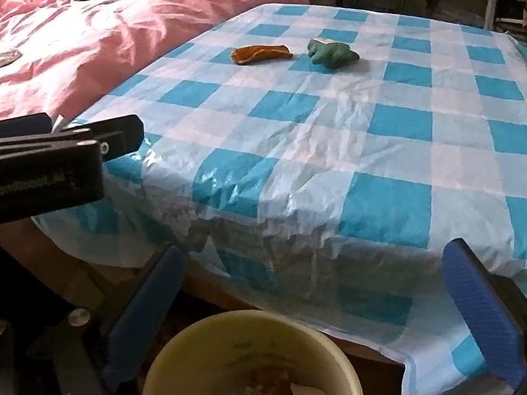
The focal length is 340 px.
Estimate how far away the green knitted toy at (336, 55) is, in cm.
40.5
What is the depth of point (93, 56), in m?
0.366
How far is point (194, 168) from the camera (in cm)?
24.4
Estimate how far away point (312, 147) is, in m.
0.264
